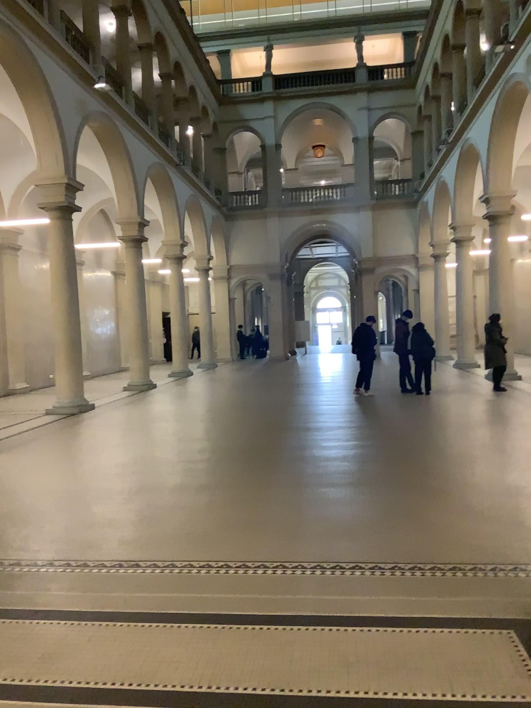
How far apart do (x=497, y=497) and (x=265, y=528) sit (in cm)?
191

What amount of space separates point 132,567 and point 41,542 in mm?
858

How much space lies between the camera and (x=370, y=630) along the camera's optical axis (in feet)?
9.84

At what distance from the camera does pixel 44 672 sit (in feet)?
8.92

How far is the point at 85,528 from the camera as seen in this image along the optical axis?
451 centimetres

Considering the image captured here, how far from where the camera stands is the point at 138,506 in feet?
16.3

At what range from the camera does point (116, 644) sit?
295 cm

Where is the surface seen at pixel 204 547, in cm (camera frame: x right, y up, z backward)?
(-42, -143, -416)

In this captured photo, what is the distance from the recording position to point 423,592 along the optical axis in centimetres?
338

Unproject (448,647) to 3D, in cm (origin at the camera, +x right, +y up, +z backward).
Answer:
(88, -144, -281)

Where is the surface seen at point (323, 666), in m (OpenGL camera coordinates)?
(0.27, -1.46, -2.67)

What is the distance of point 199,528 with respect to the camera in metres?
4.51

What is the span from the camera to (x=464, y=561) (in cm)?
372

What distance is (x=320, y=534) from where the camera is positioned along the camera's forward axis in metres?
4.33
